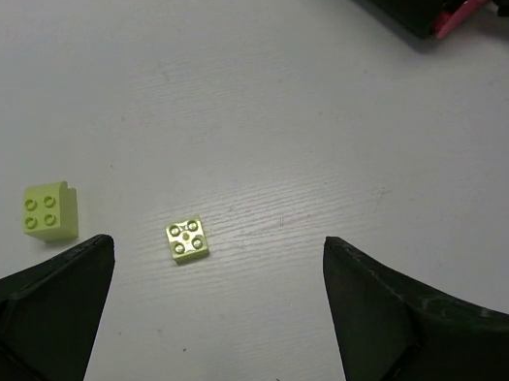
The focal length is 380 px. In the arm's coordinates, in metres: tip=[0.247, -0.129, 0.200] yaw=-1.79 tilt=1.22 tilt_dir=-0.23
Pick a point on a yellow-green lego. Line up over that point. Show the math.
Yellow-green lego: at (50, 205)
Going straight down, the gripper lands at: (223, 294)
Gap right in the image ≈ -0.145 m
Gap up in the image ≈ 0.069 m
Image right, in the arm's axes = (cos(yaw), sin(yaw)) = (cos(-1.79), sin(-1.79)) = (-0.217, -0.976)
Image up, in the arm's axes = (-sin(yaw), cos(yaw)) = (0.976, -0.217)
Move = gap right · image right + gap up · image up = -0.145 · (-0.217, -0.976) + 0.069 · (0.976, -0.217) = (0.099, 0.127) m
Target = tip + move = (0.247, -0.129) + (0.099, 0.127) = (0.346, -0.002) m
Length of the move = √(0.099² + 0.127²) = 0.161 m
Already lined up (within 0.02 m)? 0.161 ≥ 0.02, so no
